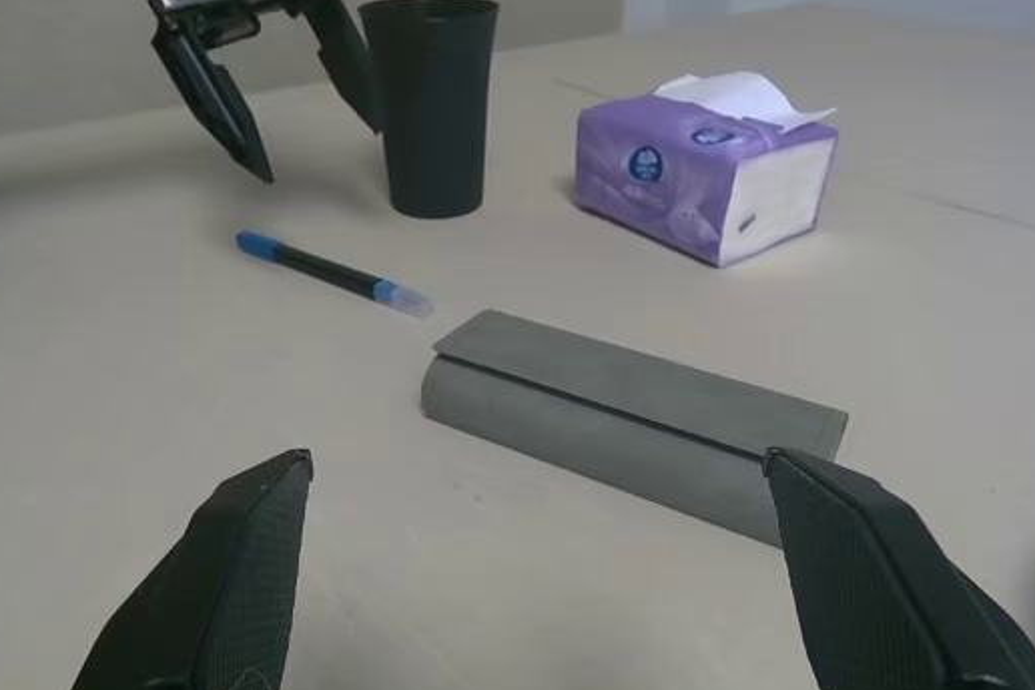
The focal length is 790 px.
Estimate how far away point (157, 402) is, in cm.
35.1
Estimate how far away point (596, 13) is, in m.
1.264
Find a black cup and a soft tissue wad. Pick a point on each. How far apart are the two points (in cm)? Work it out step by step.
Black cup: at (430, 43), depth ≈ 43.7 cm
Soft tissue wad: at (719, 187), depth ≈ 42.6 cm
Difference across the image ≈ 17.8 cm
Depth difference = 43.7 - 42.6 = 1.1 cm
Total distance = √(difference across the image² + depth difference²) = √(17.8² + 1.1²) = 17.8 cm
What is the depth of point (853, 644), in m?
0.098
